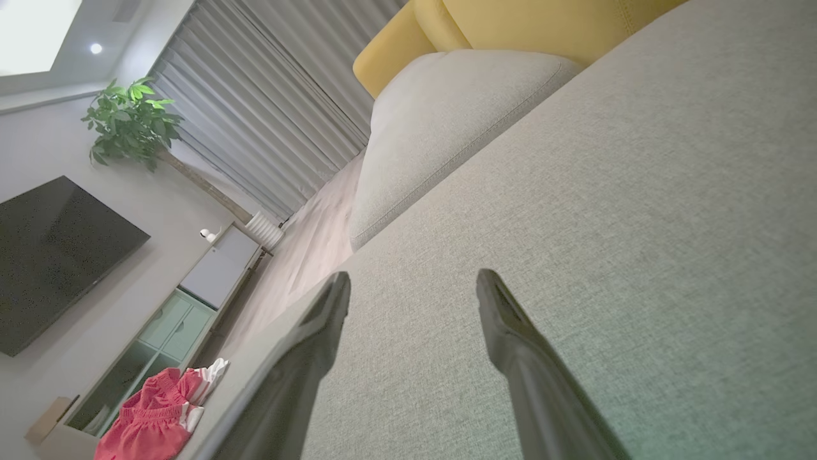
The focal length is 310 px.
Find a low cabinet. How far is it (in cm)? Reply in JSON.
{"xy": [165, 332], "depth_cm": 195.2}
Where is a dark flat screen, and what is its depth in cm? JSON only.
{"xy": [57, 256], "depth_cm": 190.8}
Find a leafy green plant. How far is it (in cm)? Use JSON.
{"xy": [127, 122], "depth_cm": 253.7}
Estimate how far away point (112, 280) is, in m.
2.187
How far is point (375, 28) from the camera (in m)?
3.071
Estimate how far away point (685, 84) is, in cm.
21.8
